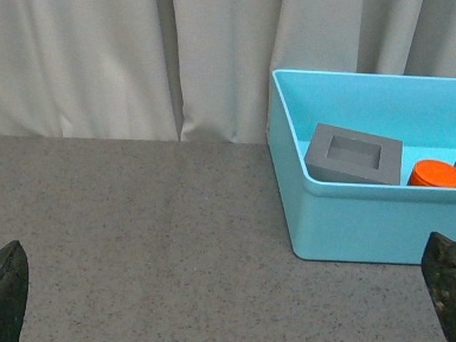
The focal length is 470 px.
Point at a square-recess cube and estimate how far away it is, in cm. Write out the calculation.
Pixel: (342, 155)
Edges: (308, 149), (400, 167)
Size in the image = sqrt((400 - 308)**2 + (167 - 149)**2) = 94 px
True size ~ 9.0 cm
Distance = focal length * true size / size in the image = 470 * 9.0 / 94 = 45.0 cm
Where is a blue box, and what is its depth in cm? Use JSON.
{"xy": [339, 220], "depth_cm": 42.8}
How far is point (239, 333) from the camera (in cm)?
39.7
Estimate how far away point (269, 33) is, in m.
0.584
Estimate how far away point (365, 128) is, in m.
0.638
